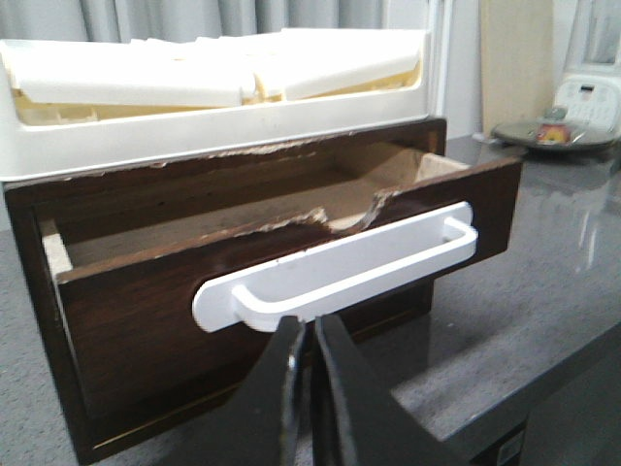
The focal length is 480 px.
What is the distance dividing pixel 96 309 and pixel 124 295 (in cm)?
1.3

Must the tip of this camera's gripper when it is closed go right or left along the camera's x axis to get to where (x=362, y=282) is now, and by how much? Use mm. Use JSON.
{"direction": "right", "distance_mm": 28}

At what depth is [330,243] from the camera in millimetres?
284

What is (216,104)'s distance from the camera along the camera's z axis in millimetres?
323

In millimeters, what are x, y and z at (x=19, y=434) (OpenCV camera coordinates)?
(-223, 169, 370)

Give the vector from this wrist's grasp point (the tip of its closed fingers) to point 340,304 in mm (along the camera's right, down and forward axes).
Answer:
(16, 16, 140)

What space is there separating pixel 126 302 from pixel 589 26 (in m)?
1.389

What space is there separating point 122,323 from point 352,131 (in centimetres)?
22.8

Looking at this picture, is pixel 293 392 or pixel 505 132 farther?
pixel 505 132

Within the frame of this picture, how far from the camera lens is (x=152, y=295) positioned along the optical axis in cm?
23.7

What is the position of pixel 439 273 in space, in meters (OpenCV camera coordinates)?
(0.088, 0.041, 0.329)

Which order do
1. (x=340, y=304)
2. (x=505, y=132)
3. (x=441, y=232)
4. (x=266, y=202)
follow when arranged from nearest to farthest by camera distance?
(x=340, y=304) < (x=441, y=232) < (x=266, y=202) < (x=505, y=132)

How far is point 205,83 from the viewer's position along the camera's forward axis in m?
0.316

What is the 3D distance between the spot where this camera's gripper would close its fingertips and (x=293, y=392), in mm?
37

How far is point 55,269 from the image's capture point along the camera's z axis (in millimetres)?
257

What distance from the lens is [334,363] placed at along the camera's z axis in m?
0.088

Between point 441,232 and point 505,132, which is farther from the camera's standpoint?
point 505,132

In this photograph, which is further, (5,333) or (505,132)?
(505,132)

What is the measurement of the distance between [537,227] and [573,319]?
0.772 feet

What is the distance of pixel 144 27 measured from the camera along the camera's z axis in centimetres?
76.1

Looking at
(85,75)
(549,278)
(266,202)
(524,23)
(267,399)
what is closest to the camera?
(267,399)

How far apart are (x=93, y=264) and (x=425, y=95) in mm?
304

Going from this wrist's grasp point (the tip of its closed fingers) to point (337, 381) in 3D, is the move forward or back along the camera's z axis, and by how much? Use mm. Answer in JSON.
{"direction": "back", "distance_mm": 34}

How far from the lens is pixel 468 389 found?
0.409m

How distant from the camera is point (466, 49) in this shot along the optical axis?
1194mm

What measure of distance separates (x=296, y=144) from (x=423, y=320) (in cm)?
25.4

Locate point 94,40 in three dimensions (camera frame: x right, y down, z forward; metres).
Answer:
(-0.326, -0.261, 0.727)
